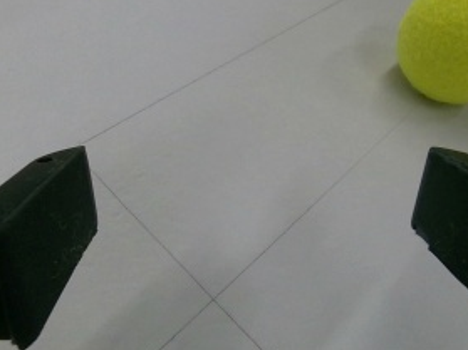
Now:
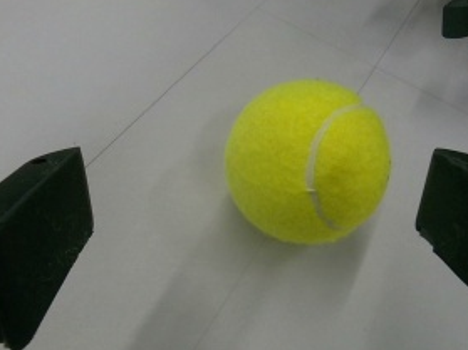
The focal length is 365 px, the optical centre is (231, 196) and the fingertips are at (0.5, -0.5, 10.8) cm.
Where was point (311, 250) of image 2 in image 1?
[461, 114]
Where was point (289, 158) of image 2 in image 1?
out of view
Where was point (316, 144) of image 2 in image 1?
out of view
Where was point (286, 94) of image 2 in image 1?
out of view
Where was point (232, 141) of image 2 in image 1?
[417, 2]
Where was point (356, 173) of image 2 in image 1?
out of view
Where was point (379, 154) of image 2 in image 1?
out of view
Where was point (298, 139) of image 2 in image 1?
out of view
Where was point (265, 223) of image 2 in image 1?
[437, 64]
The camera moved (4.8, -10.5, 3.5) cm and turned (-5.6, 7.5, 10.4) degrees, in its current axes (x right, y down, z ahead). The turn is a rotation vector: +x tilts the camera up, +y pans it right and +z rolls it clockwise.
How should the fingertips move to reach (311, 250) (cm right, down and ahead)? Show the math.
In image 1: (461, 114)
Lens distortion: small
Corrected for the turn = (461, 114) rotated by (5.6, -7.5, -10.4) degrees = (385, 48)
Shift in y = 48 - 250 = -202 px
Pixels from centre = 48 - 196 = -148 px
Depth = (focal length * move down - pixels from centre * move ahead) / shift = (365 * (-10.5) - (-148) * 3.5) / (-202) = (-3832.5 - (-518)) / (-202) = -3314.5 / (-202) = 16.4 cm
Right of the camera = (x - centre x) * depth / focal length = (311 - 231) * 16.4 / 365 = 3.6 cm
Down from the camera = (y - centre y) * depth / focal length = (250 - 196) * 16.4 / 365 = 2.4 cm
From the fingertips = (right, down, depth) - fingertips = (3.6, 2.4, 16.4) - (0.5, -0.5, 10.8) = (3.1, 2.9, 5.6) cm
Between the fingers? no
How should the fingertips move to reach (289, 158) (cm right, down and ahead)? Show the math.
In image 1: out of view, so can't triangulate
Depth by eye: about 12.4 cm
Right of the camera = (x - centre x) * depth / focal length = (289 - 231) * 12.4 / 365 = 2.0 cm
Down from the camera = (y - centre y) * depth / focal length = (158 - 196) * 12.4 / 365 = -1.3 cm
From the fingertips = (right, down, depth) - fingertips = (2.0, -1.3, 12.4) - (0.5, -0.5, 10.8) = (1.5, -0.8, 1.6) cm
Between the fingers? no
